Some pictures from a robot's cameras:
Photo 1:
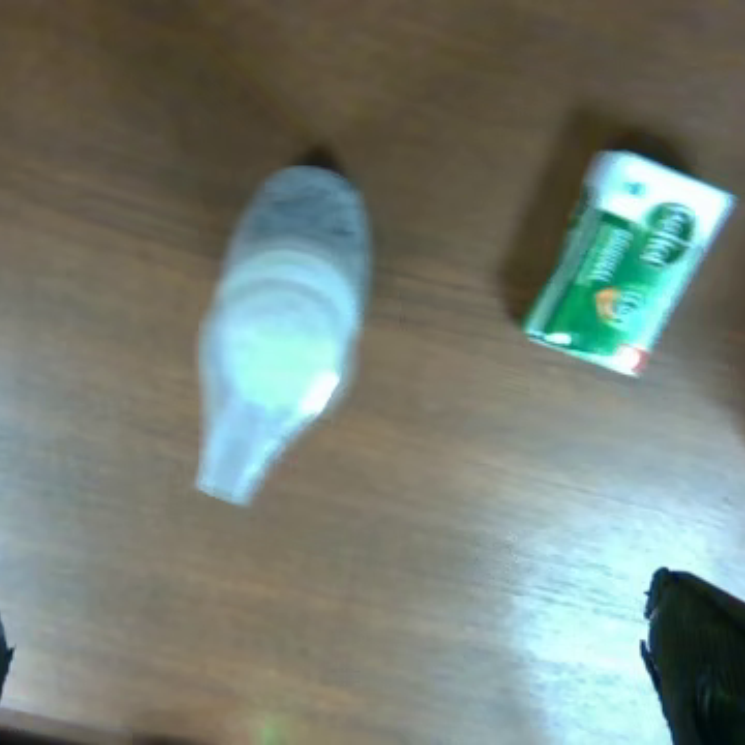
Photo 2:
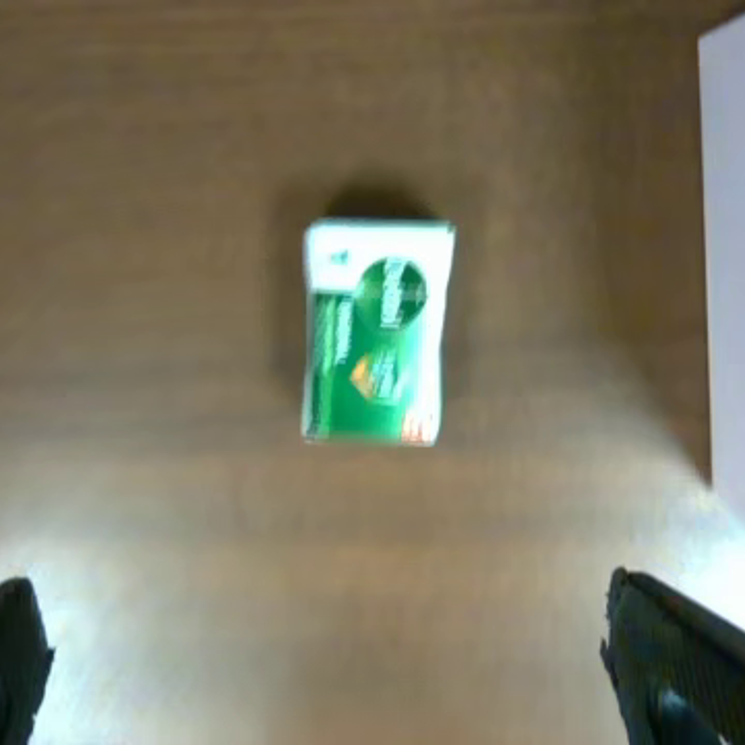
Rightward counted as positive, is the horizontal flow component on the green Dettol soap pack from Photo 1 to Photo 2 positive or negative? negative
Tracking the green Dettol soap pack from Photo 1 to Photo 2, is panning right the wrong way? yes
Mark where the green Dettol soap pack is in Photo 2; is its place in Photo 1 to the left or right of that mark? right
